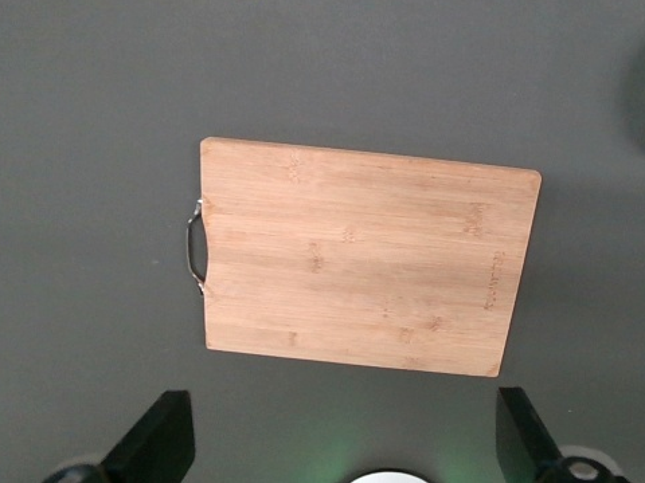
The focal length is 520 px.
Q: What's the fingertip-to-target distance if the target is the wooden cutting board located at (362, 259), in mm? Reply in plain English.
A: Right now, the wooden cutting board located at (362, 259) is 374 millimetres from the gripper tips.
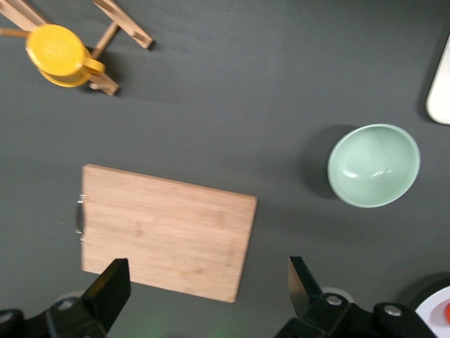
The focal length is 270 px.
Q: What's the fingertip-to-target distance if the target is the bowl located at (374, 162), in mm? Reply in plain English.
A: Right now, the bowl located at (374, 162) is 407 millimetres from the gripper tips.
